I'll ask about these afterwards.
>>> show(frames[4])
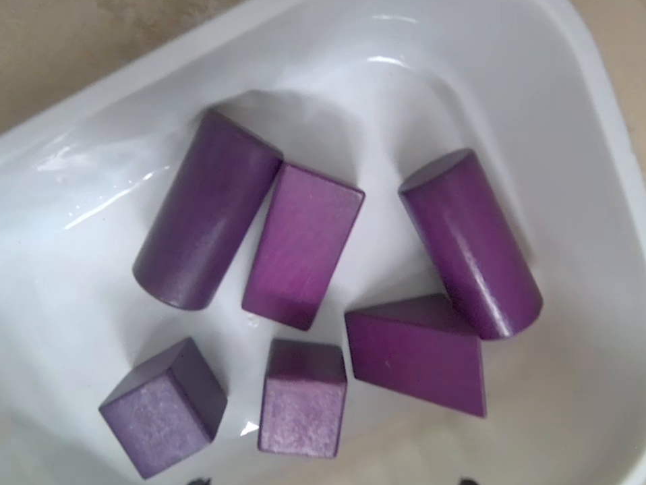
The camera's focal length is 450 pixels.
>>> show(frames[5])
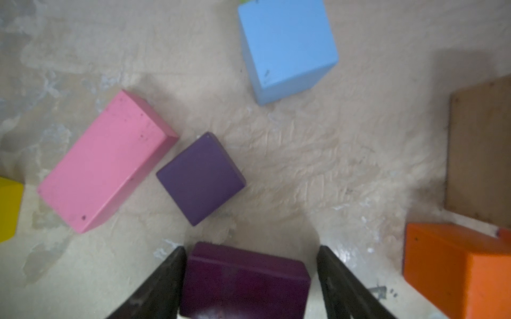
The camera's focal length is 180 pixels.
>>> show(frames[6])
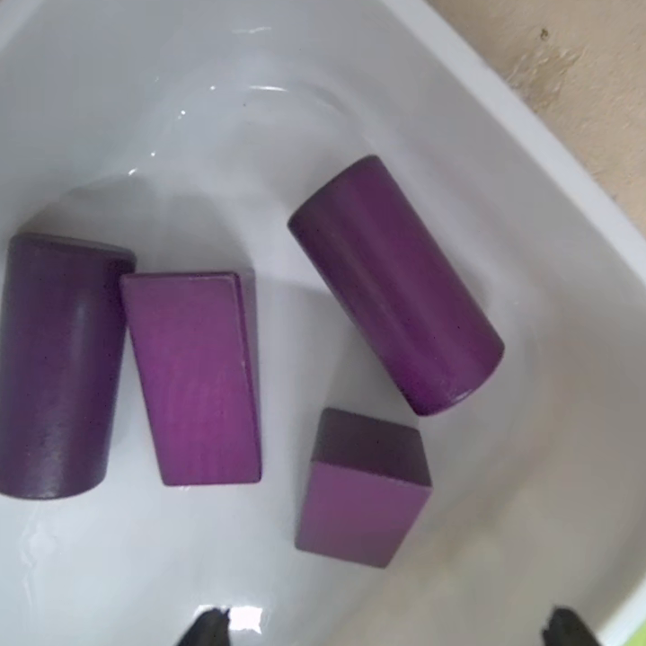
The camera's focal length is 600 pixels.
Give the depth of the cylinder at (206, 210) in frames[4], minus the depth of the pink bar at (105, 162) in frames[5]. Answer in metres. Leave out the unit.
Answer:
0.062
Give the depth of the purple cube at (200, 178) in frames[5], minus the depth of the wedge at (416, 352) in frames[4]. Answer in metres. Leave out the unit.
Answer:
-0.075
